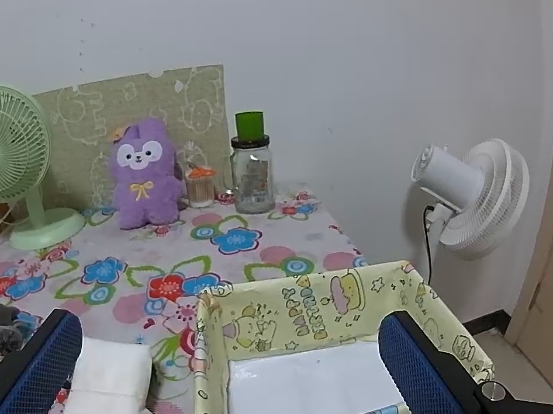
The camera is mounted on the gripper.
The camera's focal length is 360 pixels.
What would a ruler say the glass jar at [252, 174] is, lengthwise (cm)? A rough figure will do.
It's 14 centimetres long.
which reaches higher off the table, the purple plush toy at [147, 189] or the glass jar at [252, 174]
It's the purple plush toy.
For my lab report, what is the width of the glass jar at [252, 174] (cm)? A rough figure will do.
Roughly 7 centimetres.
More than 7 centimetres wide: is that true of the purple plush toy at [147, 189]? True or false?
true
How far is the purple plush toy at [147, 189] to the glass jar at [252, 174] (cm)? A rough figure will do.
About 20 centimetres, straight-line.
